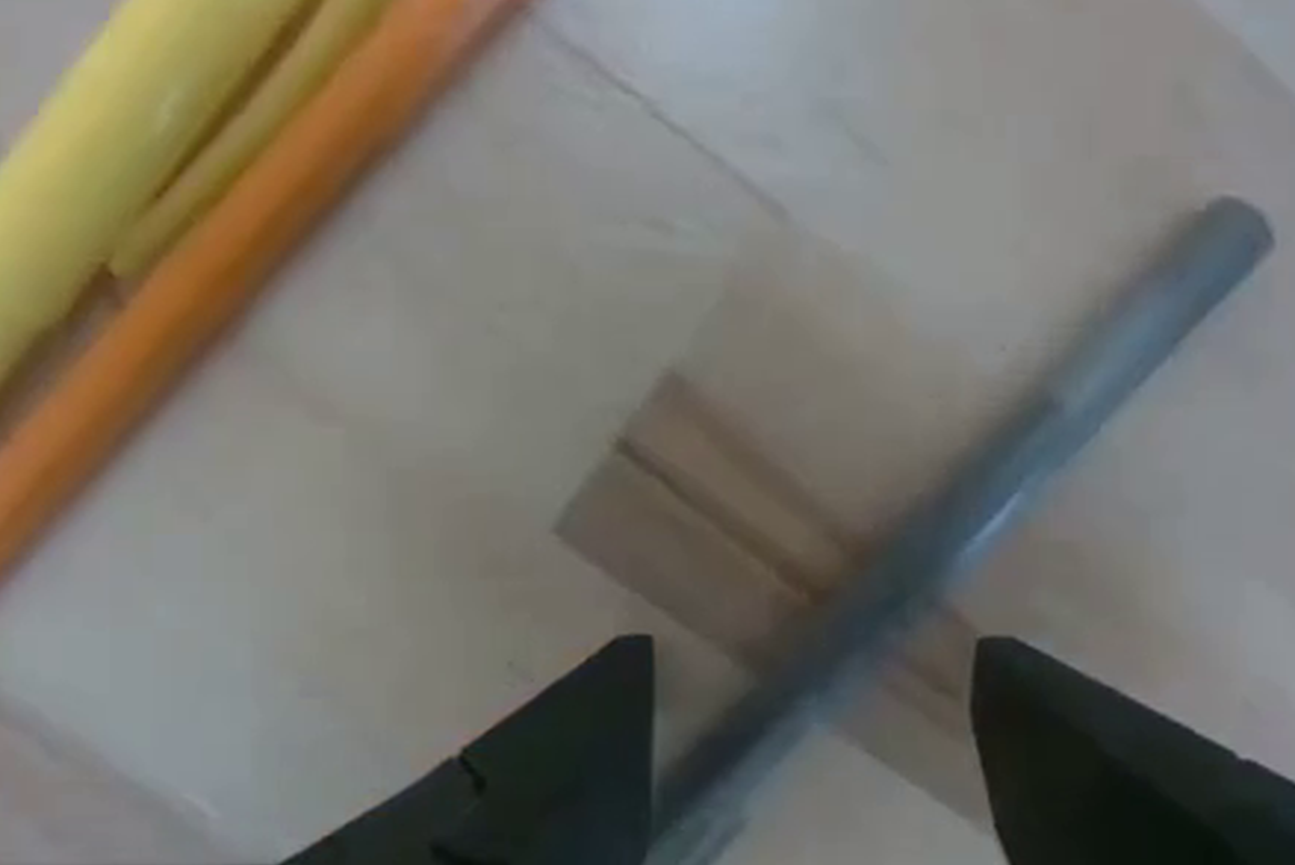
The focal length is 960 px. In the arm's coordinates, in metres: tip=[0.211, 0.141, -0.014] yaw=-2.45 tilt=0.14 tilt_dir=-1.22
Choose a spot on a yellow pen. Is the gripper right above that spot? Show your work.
Yellow pen: pixel (45, 178)
Spot straight below the gripper: (813, 668)
Gap right in the picture ≈ -0.078 m
Gap up in the picture ≈ 0.054 m
Picture right, in the arm's axes = (cos(yaw), sin(yaw)) = (cos(-2.45), sin(-2.45)) = (-0.770, -0.638)
Picture up, in the arm's axes = (-sin(yaw), cos(yaw)) = (0.638, -0.770)
Move = gap right × picture right + gap up × picture up = -0.078 × (-0.770, -0.638) + 0.054 × (0.638, -0.770) = (0.095, 0.008) m
Target = tip + move = (0.211, 0.141) + (0.095, 0.008) = (0.306, 0.149) m
Distance to move = √(0.095² + 0.008²) = 0.095 m
Lined up (within 0.02 m)? 0.095 ≥ 0.02, so no
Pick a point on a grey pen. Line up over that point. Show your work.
Grey pen: pixel (989, 506)
Spot straight below the gripper: (813, 668)
Gap right in the picture ≈ 0.020 m
Gap up in the picture ≈ 0.019 m
Picture right, in the arm's axes = (cos(yaw), sin(yaw)) = (cos(-2.45), sin(-2.45)) = (-0.770, -0.638)
Picture up, in the arm's axes = (-sin(yaw), cos(yaw)) = (0.638, -0.770)
Move = gap right × picture right + gap up × picture up = 0.020 × (-0.770, -0.638) + 0.019 × (0.638, -0.770) = (-0.003, -0.027) m
Target = tip + move = (0.211, 0.141) + (-0.003, -0.027) = (0.208, 0.114) m
Distance to move = √((-0.003)² + (-0.027)²) = 0.027 m
Lined up already (within 0.02 m)? 0.027 ≥ 0.02, so no
